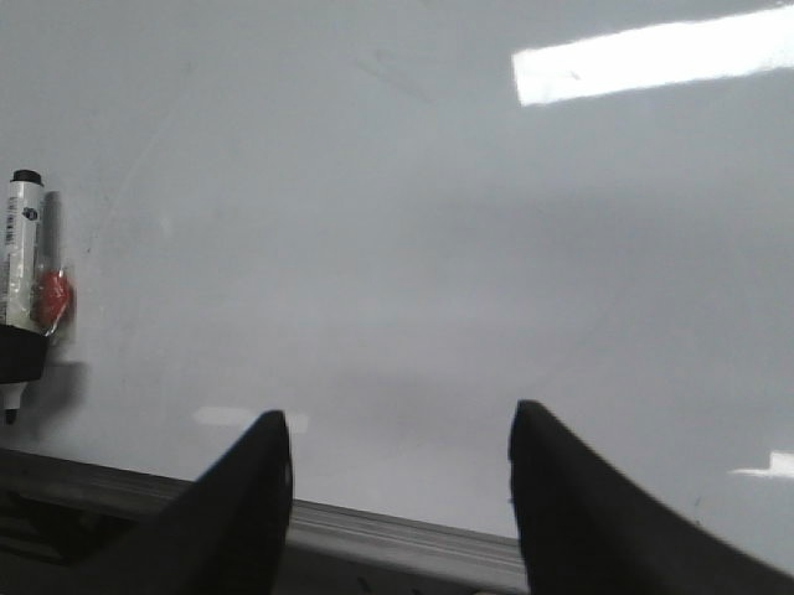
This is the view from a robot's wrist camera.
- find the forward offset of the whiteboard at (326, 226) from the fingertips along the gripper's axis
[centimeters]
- 15 centimeters
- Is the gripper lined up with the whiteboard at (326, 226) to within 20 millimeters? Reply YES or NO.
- NO
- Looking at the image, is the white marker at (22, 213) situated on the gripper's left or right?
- left
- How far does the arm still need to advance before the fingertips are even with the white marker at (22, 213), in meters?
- 0.22 meters
